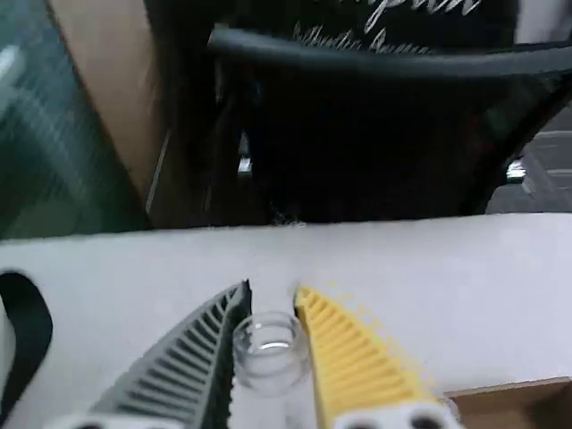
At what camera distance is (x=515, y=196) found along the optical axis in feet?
4.843

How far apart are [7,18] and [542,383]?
1076mm

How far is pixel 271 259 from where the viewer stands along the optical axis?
0.480 meters

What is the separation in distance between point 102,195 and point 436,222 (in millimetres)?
995

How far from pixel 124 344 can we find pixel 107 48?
92.4 cm

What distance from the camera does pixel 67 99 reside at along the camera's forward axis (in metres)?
1.033

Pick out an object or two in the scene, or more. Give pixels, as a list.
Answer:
- clear bottle (268, 348)

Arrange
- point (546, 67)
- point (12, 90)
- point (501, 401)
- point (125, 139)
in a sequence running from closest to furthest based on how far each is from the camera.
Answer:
point (501, 401) < point (546, 67) < point (12, 90) < point (125, 139)

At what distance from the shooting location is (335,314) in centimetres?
11.5

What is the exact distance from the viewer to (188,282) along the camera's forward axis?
46.3cm

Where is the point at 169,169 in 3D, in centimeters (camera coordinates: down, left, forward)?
(-17.5, 43.8, 150.8)

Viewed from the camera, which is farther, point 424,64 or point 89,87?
point 89,87

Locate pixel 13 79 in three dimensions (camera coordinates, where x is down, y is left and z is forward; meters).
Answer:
(-0.292, 0.581, 0.859)

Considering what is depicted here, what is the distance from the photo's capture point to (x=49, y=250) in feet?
1.636

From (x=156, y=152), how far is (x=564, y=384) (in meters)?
1.317

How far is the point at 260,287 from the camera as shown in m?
0.457

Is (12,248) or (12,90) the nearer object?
(12,248)

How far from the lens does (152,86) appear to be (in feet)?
4.454
